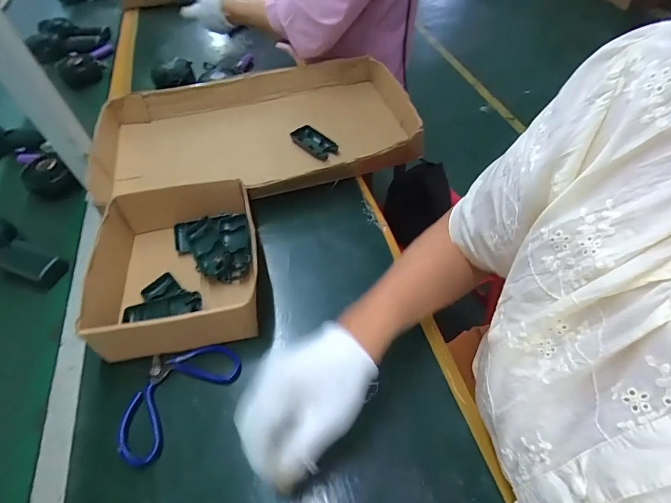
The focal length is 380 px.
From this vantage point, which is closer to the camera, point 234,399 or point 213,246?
point 234,399

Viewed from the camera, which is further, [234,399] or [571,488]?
[234,399]

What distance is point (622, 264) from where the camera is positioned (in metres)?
0.210

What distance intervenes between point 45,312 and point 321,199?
16.11 inches

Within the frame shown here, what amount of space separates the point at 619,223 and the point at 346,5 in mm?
621

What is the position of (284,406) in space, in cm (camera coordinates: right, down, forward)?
(-3.9, 11.9, 29.3)

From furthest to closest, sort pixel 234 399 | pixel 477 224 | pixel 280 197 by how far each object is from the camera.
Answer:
1. pixel 280 197
2. pixel 234 399
3. pixel 477 224

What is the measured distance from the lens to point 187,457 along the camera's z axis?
377 mm

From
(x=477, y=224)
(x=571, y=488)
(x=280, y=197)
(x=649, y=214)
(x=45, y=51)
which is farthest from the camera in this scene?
(x=45, y=51)

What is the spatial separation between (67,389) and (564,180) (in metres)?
0.519

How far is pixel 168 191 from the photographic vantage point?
0.507 metres

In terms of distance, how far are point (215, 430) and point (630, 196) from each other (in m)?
0.401

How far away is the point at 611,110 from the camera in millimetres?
216

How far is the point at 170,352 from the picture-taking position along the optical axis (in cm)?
43.4

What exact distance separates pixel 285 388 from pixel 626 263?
0.239 metres

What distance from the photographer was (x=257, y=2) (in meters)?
0.728

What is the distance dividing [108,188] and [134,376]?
0.964 ft

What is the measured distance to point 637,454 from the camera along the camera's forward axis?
19.9cm

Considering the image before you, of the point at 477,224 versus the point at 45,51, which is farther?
the point at 45,51

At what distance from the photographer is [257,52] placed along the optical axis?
0.946 meters

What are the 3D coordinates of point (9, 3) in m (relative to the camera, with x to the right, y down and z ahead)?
(-1.436, -1.091, 1.682)

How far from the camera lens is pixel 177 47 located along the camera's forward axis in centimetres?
98.4

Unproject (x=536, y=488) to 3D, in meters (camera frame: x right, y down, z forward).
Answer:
(0.138, 0.162, 0.262)
